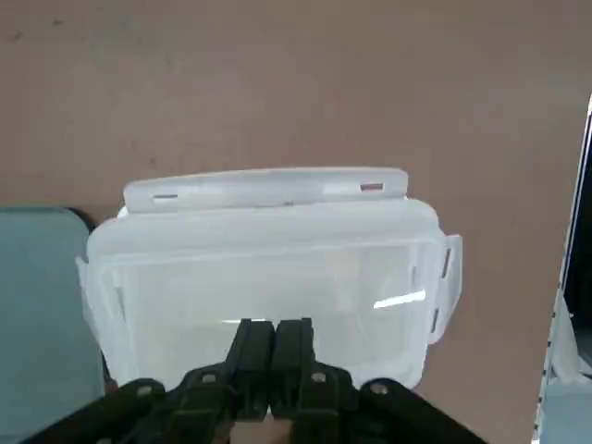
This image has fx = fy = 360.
Need the closer of the spot at pixel [282, 40] and the spot at pixel [492, 353] to the camera. Answer: The spot at pixel [282, 40]
Tell me how far it is between the spot at pixel [30, 290] and the spot at pixel [492, 353]. Answer: 20.1in
What's the camera depth reading for the spot at pixel [125, 26]? Answer: 12.4in
